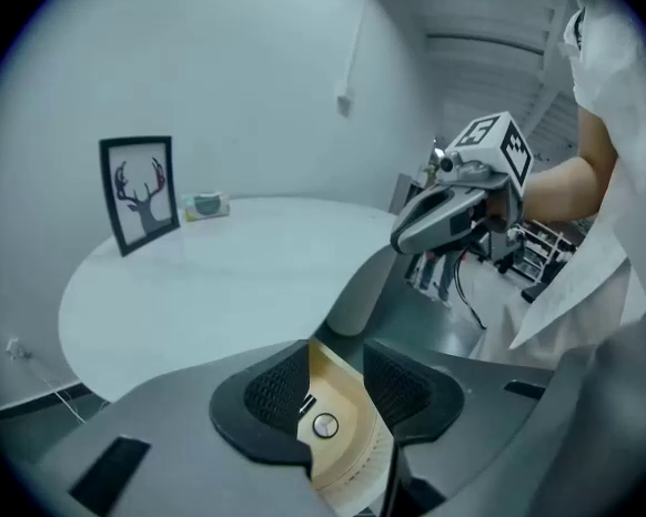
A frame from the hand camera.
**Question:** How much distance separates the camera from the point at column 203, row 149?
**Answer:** 44.5 centimeters

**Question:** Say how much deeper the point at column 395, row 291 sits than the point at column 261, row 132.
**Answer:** 103.7 centimeters

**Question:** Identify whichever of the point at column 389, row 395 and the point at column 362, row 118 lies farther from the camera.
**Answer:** the point at column 362, row 118

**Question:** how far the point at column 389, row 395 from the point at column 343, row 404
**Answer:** 32.4 centimeters

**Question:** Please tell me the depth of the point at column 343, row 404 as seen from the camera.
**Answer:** 28.6 centimeters

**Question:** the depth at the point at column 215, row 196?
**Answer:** 39.7 centimeters

